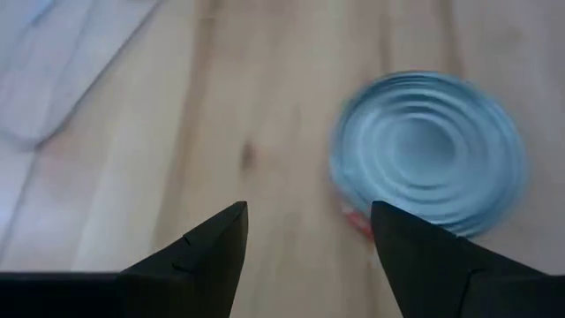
Need depth of the spot at (x=416, y=49) from the camera. Measure in cm. Number only.
Answer:
18.4
What is the distance between the camera and the spot at (x=342, y=259) in cm? Number only.
Answer:
14.5
Say the depth of the spot at (x=380, y=291). Measure in cm. Number only.
Answer:
13.8
How far away from the viewer does the spot at (x=373, y=46) sit in cm? Number only.
Answer:
18.8
